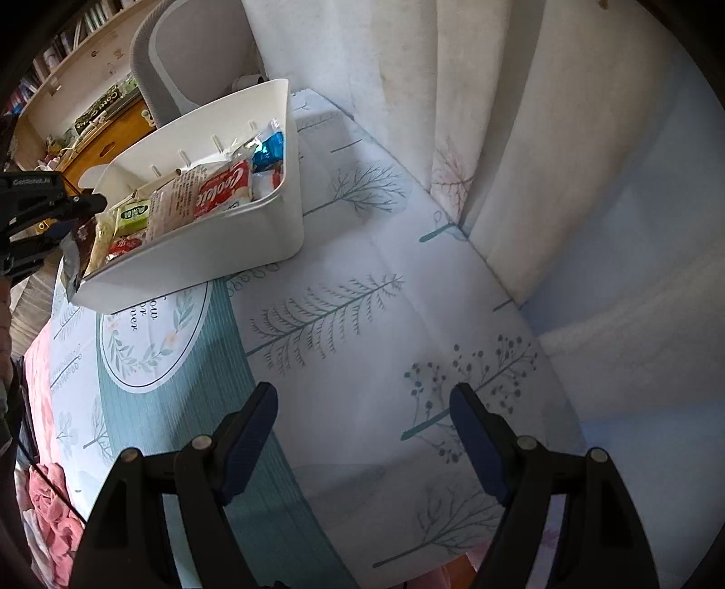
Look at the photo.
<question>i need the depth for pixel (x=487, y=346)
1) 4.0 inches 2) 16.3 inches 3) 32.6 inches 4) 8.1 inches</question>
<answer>4</answer>
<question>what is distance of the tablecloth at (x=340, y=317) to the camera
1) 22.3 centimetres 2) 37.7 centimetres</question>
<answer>1</answer>
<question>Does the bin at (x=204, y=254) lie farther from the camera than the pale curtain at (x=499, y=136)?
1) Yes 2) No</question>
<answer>1</answer>
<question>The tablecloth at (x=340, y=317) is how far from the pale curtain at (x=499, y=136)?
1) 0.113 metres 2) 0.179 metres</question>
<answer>2</answer>
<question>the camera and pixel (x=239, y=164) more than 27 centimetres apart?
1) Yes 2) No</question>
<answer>2</answer>
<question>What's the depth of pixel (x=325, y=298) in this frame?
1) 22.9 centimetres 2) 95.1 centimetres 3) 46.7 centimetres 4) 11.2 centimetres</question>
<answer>1</answer>
